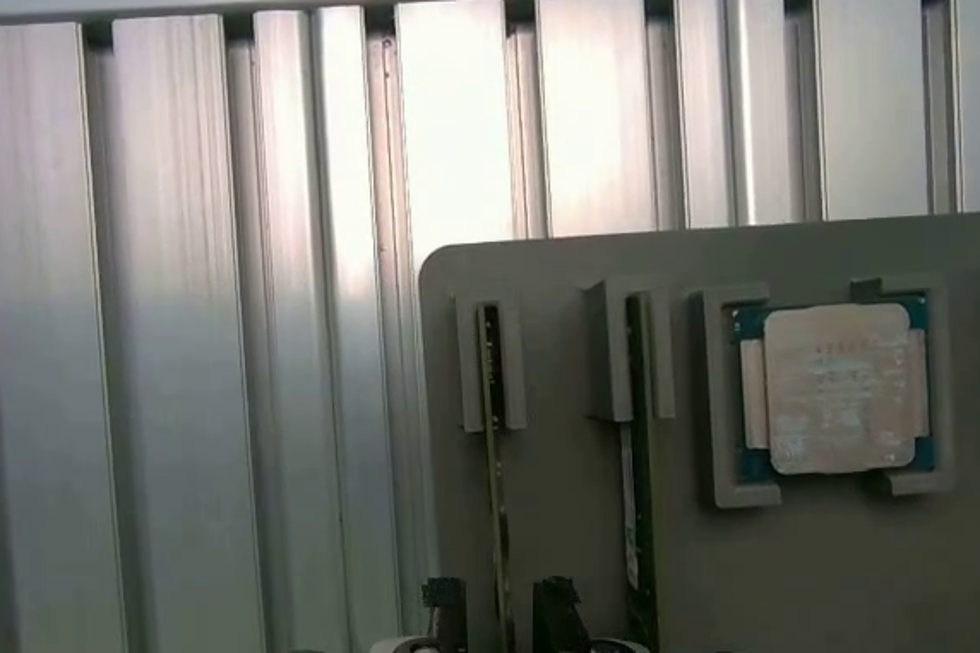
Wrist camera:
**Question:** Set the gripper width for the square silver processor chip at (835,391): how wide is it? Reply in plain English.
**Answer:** The true width of the square silver processor chip at (835,391) is 1.6 inches.

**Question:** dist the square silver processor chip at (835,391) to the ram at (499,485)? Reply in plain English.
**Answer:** Straight-line distance, the square silver processor chip at (835,391) to the ram at (499,485): 3.6 inches.

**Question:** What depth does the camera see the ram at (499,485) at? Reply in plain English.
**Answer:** The ram at (499,485) appears at a camera distance of 7.0 inches.

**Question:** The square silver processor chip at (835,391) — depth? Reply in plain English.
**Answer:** Seen from the camera, the square silver processor chip at (835,391) lies at a depth of 6.8 inches.

